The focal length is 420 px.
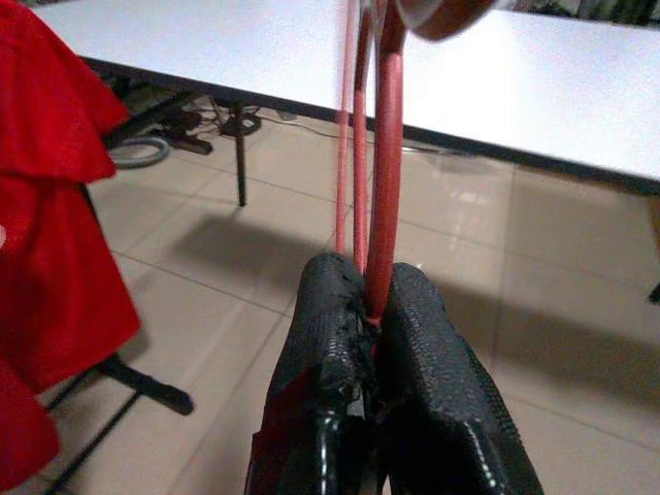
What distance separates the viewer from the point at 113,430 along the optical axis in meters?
0.84

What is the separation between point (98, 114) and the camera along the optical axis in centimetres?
53.4

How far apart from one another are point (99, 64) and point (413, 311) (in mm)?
595

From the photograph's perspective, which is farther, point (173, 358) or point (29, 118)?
point (173, 358)

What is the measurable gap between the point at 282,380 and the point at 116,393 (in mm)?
988

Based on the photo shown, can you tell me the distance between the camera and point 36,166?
1.646 ft

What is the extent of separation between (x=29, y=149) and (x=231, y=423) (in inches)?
24.56

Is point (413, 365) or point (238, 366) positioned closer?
point (413, 365)

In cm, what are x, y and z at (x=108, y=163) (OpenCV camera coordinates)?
(-29.6, -11.3, 56.0)

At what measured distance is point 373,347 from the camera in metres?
0.07

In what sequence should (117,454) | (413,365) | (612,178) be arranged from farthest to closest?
(117,454)
(612,178)
(413,365)

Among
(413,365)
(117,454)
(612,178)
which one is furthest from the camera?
(117,454)

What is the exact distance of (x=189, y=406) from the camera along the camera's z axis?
86.3cm

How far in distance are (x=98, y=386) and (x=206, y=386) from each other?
9.12 inches

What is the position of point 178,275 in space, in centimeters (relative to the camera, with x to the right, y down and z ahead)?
(-41.3, 7.7, 114.7)

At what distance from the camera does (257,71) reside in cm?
50.4

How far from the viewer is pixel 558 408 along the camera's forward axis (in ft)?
2.93

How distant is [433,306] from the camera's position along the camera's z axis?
7.3 cm

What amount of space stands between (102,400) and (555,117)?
0.96 m

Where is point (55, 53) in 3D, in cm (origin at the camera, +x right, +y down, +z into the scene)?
(-31.0, -22.0, 47.1)

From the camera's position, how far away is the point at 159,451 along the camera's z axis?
820 millimetres

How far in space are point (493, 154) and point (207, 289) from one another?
864 millimetres

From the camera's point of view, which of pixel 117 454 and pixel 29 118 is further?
pixel 117 454
